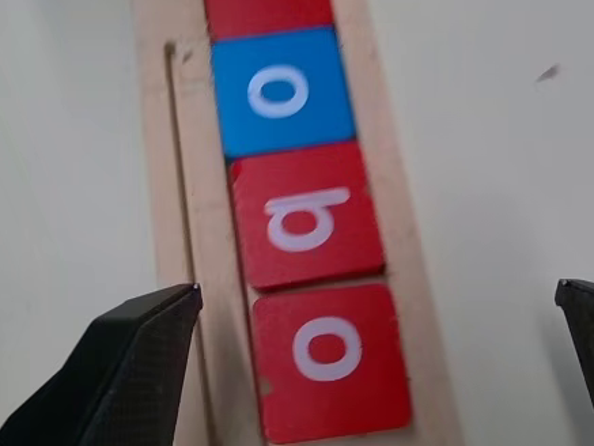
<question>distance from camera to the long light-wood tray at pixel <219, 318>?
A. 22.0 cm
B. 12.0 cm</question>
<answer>B. 12.0 cm</answer>
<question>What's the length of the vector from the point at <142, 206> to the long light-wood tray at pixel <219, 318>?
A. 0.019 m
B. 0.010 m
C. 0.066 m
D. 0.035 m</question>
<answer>D. 0.035 m</answer>
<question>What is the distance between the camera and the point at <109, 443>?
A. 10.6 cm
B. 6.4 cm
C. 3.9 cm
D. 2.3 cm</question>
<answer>B. 6.4 cm</answer>
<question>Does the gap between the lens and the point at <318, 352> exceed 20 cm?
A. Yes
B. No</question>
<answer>B. No</answer>
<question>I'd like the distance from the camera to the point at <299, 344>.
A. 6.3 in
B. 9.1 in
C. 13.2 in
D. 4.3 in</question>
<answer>D. 4.3 in</answer>
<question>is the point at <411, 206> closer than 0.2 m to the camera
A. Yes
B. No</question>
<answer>A. Yes</answer>
